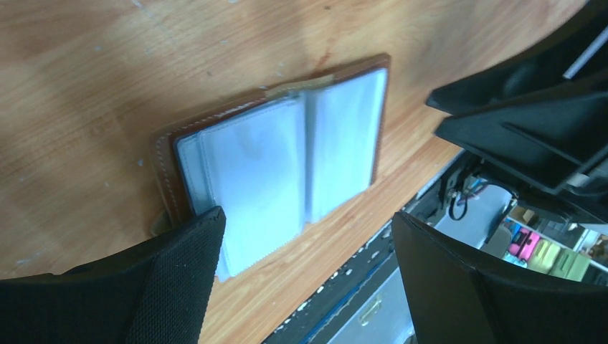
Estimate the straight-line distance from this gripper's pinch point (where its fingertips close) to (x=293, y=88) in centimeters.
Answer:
6.5

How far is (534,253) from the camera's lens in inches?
127.83

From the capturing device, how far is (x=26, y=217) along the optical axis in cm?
10.9

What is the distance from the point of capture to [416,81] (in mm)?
242

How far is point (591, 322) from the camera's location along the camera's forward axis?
0.048 meters

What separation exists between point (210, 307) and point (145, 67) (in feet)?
0.503

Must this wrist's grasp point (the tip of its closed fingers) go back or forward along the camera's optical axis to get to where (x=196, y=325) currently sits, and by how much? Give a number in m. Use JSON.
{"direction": "back", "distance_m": 0.035}

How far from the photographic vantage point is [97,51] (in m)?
0.101

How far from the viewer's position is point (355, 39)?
17.8 cm

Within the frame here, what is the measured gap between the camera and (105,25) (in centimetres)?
10.0

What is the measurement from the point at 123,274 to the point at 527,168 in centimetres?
22.2

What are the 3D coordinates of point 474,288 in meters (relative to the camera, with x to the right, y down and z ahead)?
(0.040, 0.028, 0.075)

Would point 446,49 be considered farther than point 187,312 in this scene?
Yes

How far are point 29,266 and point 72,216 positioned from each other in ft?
0.081

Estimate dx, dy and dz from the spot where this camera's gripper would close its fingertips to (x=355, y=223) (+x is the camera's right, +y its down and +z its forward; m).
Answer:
(0.042, 0.025, 0.134)

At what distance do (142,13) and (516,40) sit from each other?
0.386m

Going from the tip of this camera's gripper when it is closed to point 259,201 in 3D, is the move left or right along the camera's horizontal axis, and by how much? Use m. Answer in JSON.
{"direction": "left", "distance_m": 0.026}

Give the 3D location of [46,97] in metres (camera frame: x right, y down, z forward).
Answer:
(-0.084, -0.025, 0.098)

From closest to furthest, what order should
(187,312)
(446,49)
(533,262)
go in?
(187,312), (446,49), (533,262)

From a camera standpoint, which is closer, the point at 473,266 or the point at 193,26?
the point at 473,266

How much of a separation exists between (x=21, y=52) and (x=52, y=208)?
5.5 centimetres

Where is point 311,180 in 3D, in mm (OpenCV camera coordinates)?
(1, 3, 192)

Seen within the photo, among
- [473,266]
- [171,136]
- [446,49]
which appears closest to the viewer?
[473,266]

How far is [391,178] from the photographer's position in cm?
29.0

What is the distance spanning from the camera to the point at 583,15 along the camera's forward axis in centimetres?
19.4
